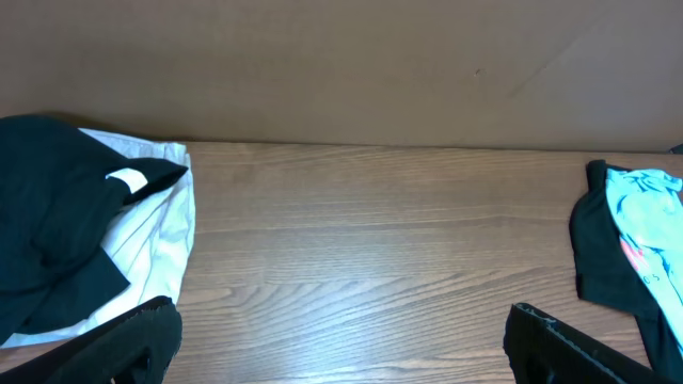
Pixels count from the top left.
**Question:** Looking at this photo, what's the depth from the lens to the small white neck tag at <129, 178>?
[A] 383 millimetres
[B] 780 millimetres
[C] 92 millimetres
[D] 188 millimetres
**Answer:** [A]

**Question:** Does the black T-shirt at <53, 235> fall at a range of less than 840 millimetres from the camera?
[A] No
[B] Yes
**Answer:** [B]

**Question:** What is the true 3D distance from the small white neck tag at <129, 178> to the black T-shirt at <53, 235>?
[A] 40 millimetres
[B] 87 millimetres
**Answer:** [B]

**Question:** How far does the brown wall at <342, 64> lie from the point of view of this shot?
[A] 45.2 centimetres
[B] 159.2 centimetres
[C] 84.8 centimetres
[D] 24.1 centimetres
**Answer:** [A]

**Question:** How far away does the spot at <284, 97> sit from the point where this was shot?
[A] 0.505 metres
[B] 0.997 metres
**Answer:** [A]

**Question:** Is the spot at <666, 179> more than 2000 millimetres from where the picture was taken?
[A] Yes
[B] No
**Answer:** [B]

